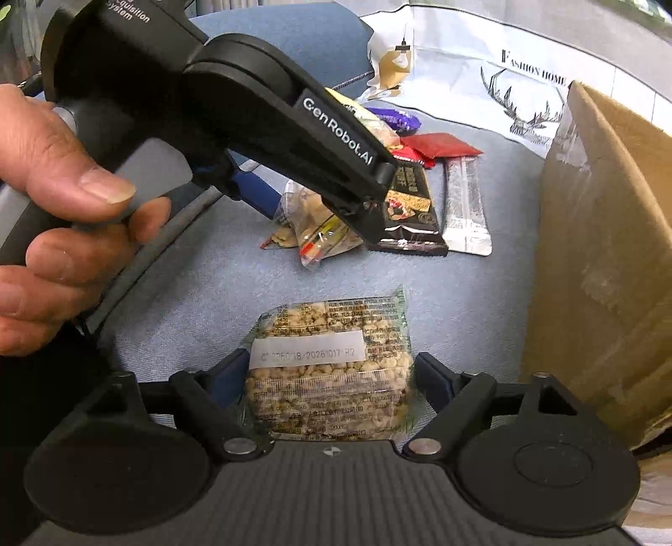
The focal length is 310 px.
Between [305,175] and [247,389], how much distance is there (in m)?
0.09

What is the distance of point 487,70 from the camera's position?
1.323 ft

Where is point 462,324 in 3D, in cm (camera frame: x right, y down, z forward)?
(8.3, 2.7, 18.8)

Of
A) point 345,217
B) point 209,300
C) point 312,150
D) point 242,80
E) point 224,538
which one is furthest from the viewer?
point 209,300

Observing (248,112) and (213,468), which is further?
(248,112)

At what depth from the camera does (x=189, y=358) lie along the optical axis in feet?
0.57

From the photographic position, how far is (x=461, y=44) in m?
0.40

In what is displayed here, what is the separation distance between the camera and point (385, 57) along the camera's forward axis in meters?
0.43

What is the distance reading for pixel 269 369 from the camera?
114mm

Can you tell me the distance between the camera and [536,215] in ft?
0.84

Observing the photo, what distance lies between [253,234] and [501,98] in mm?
492

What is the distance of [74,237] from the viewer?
0.08m

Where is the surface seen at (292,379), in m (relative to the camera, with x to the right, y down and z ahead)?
(-0.015, 0.035, 0.110)

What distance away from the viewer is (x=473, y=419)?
0.07 meters

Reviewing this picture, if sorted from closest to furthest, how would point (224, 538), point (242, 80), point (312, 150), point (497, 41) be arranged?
point (224, 538)
point (242, 80)
point (312, 150)
point (497, 41)

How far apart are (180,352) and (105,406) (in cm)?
11.6

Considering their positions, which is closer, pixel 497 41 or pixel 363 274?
pixel 363 274

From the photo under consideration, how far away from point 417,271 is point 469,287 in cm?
3.9

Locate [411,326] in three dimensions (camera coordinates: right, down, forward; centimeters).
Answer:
(4.9, 2.7, 18.9)

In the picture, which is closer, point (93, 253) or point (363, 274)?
point (93, 253)

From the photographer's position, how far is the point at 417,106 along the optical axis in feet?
1.29

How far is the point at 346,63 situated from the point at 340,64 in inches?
0.71

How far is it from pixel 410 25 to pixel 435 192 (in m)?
0.38
